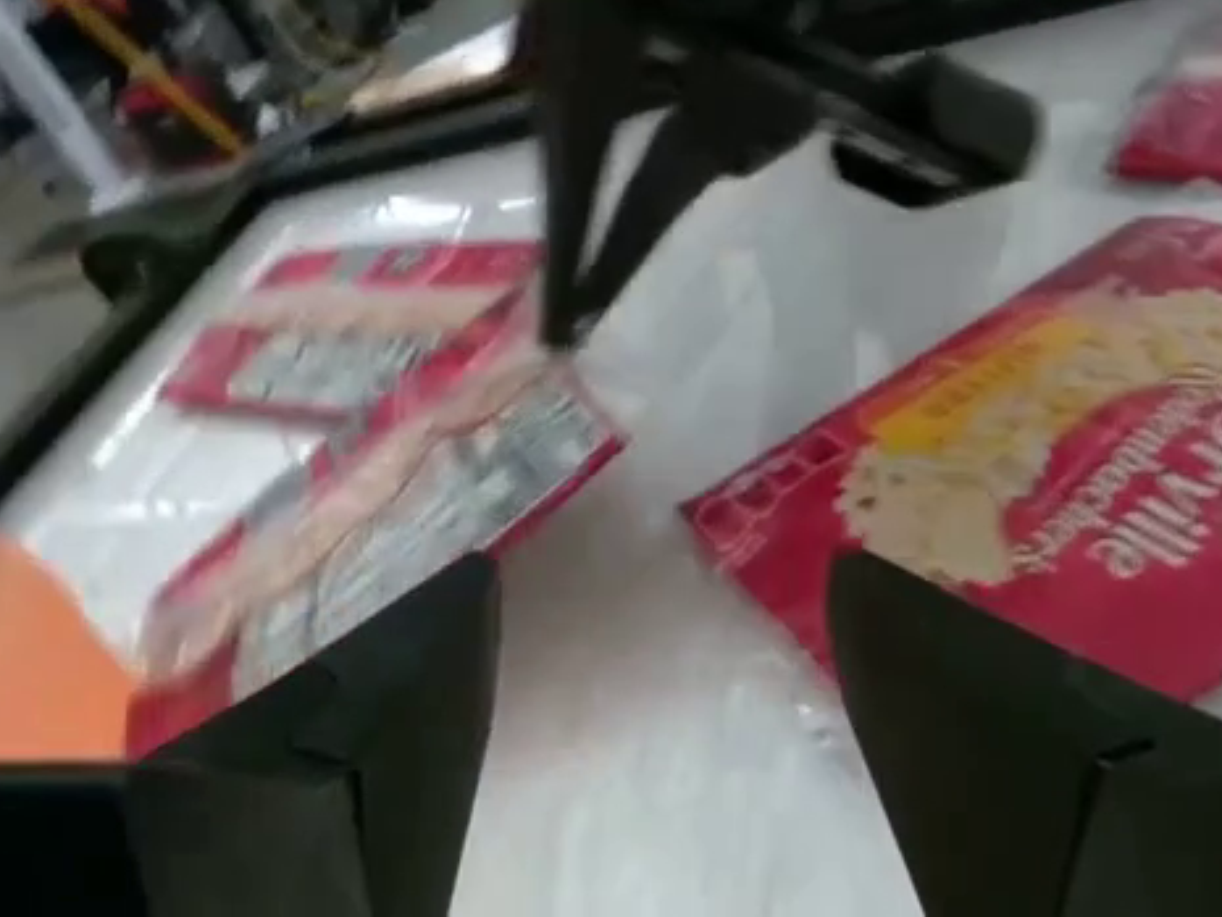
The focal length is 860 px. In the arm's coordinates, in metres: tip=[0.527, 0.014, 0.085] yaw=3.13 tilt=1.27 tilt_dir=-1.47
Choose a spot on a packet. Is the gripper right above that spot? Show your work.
Packet: at (1133, 466)
Where the gripper would land: (795, 882)
Gap right in the picture ≈ 0.087 m
Gap up in the picture ≈ 0.064 m
Picture right, in the arm's axes = (cos(yaw), sin(yaw)) = (cos(3.13), sin(3.13)) = (-1.000, 0.012)
Picture up, in the arm's axes = (-sin(yaw), cos(yaw)) = (-0.012, -1.000)
Move = gap right * picture right + gap up * picture up = 0.087 * (-1.000, 0.012) + 0.064 * (-0.012, -1.000) = (-0.088, -0.063) m
Target = tip + move = (0.527, 0.014) + (-0.088, -0.063) = (0.439, -0.049) m
Length of the move = sqrt((-0.088)^2 + (-0.063)^2) = 0.108 m
Lined up (within 0.02 m)? 0.108 >= 0.02, so no
